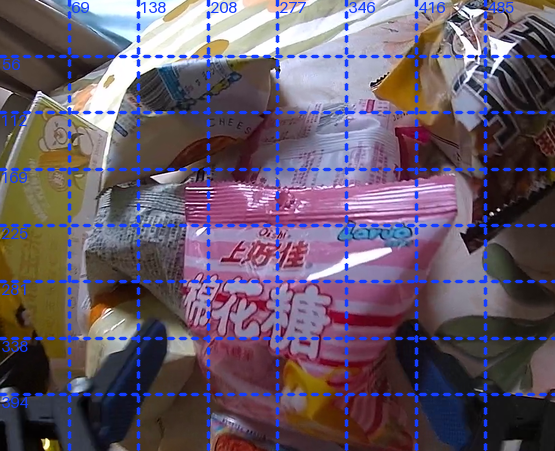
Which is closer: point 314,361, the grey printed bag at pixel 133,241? point 314,361
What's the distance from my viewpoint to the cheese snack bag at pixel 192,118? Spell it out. one hundred fifty-nine millimetres
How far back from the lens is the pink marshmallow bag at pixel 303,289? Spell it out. eighty-three millimetres
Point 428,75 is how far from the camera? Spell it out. one hundred fifteen millimetres
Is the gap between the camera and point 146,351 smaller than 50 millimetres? no
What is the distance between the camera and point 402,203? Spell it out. eighty-one millimetres
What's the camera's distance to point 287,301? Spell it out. eighty-four millimetres
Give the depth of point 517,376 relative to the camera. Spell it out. eighty-four millimetres
